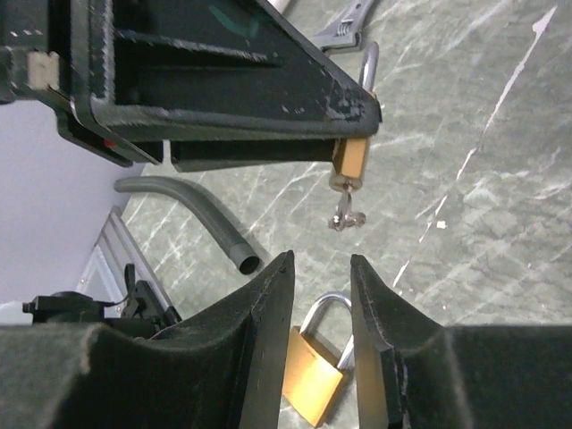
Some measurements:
Query: For alignment with the padlock @ (314, 370), is a rightward move of the end effector required? Return a boolean.
Result: false
Query: Estimate how much forward motion is left before the fingertips draw level with the padlock @ (314, 370). Answer in inches. Number only.
Result: 0.9
